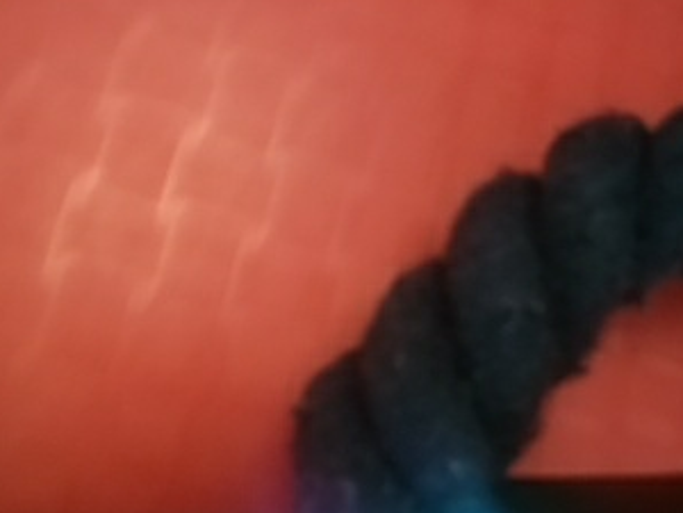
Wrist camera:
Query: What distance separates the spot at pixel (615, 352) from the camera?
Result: 0.096 m
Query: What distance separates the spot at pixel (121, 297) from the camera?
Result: 0.087 m
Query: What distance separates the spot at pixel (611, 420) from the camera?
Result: 0.094 m
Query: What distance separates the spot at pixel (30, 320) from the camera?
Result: 0.085 m
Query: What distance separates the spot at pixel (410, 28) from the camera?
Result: 0.099 m
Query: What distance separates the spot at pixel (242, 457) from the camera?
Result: 0.086 m
